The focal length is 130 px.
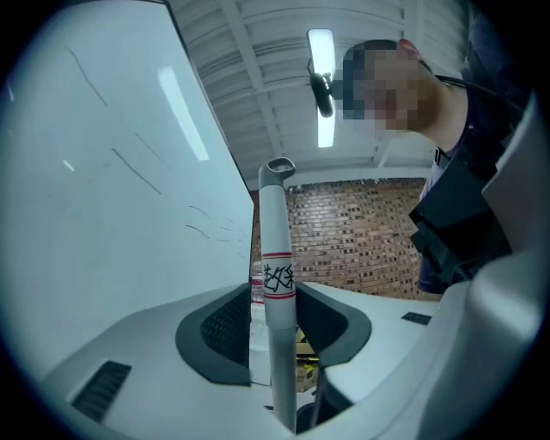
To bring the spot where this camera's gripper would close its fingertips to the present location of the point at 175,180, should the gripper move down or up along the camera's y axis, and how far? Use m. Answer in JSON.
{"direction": "up", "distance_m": 0.150}

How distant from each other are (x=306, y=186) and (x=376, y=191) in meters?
1.121

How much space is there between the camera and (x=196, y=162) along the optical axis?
0.364 metres

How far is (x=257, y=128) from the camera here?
156.7 centimetres

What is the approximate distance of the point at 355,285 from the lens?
123.9cm

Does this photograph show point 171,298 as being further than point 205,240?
No

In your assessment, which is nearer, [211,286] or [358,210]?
[211,286]

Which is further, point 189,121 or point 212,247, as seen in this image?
point 212,247

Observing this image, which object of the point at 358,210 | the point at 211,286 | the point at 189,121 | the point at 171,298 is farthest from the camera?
the point at 358,210

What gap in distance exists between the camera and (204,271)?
38.5 centimetres

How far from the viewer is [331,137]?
1.206 meters

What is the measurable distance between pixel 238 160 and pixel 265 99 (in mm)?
1076

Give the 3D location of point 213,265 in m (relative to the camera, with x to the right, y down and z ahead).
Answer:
(-0.210, 0.178, 0.441)

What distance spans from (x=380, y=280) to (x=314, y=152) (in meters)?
2.023

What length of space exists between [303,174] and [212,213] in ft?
6.265

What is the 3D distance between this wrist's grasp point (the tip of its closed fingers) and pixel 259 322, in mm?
1260

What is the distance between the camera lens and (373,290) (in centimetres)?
115.5

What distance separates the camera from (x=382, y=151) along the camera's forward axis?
1.588 metres

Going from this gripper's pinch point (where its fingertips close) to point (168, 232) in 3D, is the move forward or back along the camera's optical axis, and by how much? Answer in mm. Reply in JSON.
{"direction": "forward", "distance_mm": 149}

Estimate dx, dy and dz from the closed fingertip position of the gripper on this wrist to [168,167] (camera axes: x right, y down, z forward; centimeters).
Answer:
(-25.8, -17.9, 14.9)

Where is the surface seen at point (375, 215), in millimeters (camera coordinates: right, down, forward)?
(1448, -38, 1511)

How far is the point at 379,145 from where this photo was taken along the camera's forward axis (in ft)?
5.292

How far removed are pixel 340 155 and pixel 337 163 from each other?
18.2cm

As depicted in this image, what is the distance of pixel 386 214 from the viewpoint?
58.07 inches

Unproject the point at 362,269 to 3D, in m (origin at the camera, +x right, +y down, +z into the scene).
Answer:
(1.088, 0.612, 1.293)

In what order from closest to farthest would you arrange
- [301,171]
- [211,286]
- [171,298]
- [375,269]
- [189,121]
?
[171,298], [189,121], [211,286], [375,269], [301,171]

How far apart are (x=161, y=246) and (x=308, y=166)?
231.7 centimetres
